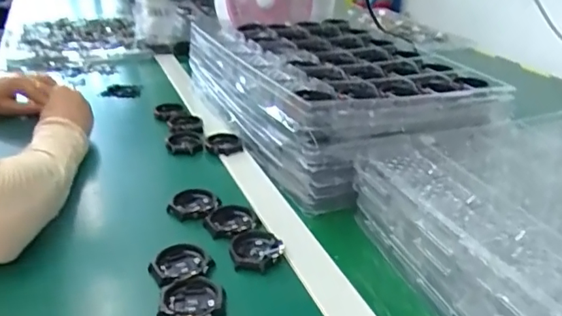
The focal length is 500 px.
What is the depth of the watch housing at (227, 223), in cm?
52.5
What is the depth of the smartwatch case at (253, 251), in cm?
48.7
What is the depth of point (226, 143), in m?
0.697
